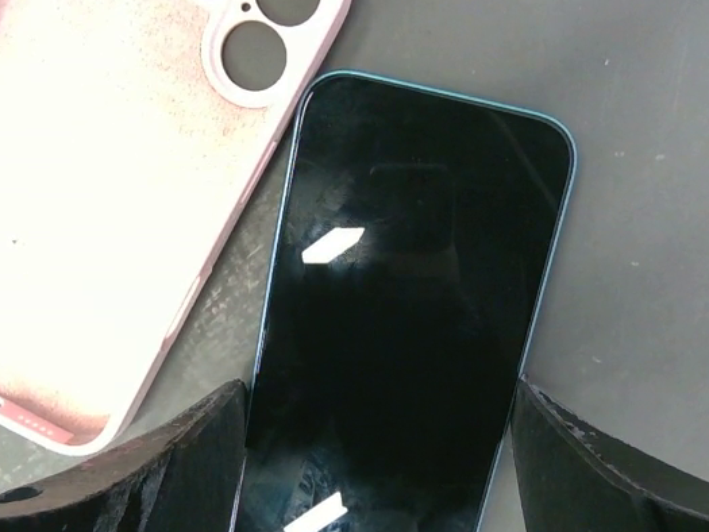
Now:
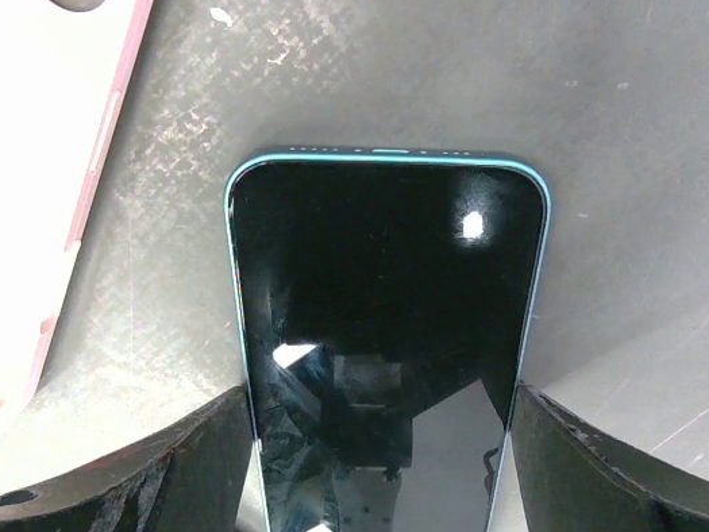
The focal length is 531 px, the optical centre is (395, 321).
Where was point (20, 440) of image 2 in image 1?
hidden
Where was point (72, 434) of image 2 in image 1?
hidden
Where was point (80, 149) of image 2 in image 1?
[228, 193]
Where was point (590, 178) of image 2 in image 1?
[638, 233]
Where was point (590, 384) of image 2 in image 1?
[652, 436]
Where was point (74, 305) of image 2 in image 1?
[185, 336]
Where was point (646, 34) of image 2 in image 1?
[673, 121]
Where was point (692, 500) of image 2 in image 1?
on the gripper
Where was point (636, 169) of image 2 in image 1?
[676, 226]
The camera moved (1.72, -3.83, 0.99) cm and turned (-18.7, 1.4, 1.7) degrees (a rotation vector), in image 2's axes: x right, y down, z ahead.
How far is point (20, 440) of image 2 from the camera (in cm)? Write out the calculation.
Match in image 1: hidden, so can't triangulate
Estimated depth ≈ 15.7 cm
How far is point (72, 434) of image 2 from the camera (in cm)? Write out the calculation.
Match in image 1: hidden, so can't triangulate
Estimated depth ≈ 15.6 cm
